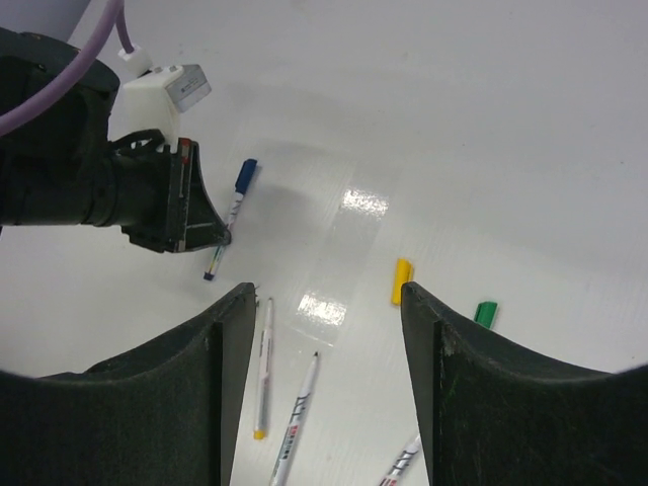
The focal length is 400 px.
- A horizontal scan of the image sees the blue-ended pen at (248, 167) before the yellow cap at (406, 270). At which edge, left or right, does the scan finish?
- Right
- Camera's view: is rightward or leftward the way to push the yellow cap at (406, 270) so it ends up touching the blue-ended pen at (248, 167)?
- Leftward
